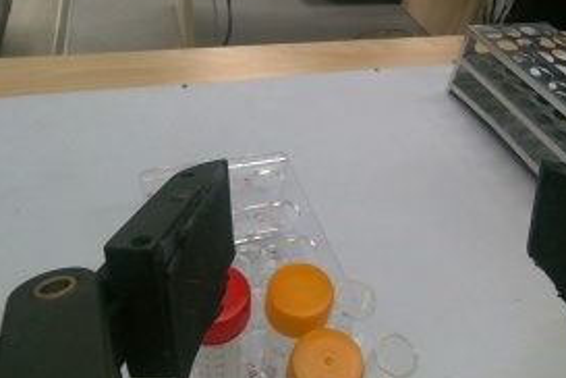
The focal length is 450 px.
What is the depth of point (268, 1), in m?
2.163
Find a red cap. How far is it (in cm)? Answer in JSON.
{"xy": [233, 318], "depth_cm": 12.1}
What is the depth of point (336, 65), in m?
0.513
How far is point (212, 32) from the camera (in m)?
1.835
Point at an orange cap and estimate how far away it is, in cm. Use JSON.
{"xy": [324, 368], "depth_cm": 12.0}
